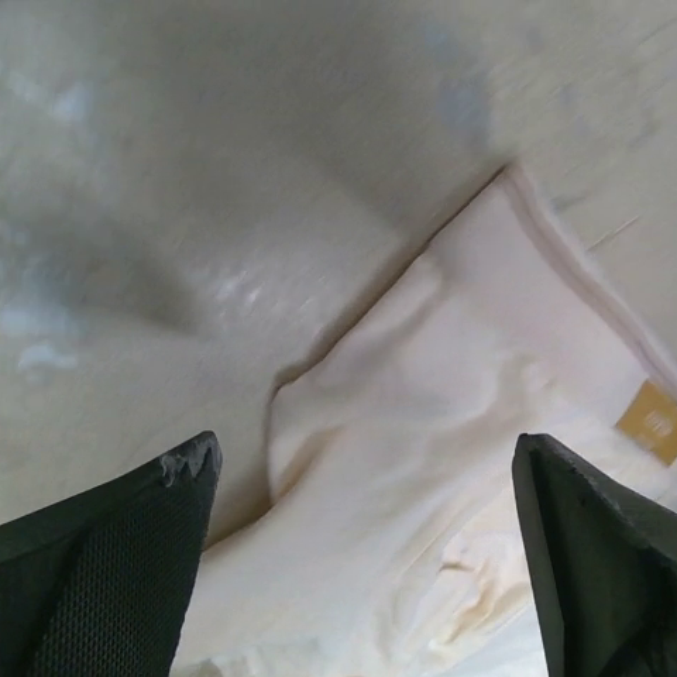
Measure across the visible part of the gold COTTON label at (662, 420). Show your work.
True size: about 2.5 cm
Endpoints: (642, 447), (676, 403)
Size in the image = sqrt((676 - 642)^2 + (447 - 403)^2) = 56 px
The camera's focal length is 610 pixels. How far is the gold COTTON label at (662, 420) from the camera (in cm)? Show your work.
Depth = focal length * true size / size in the image = 610 * 2.5 / 56 = 27.2 cm
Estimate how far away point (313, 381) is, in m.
0.19
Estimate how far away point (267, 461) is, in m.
0.20
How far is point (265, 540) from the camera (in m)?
0.22
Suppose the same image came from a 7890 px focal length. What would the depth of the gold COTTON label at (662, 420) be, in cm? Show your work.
Depth = focal length * true size / size in the image = 7890 * 2.5 / 56 = 352.2 cm
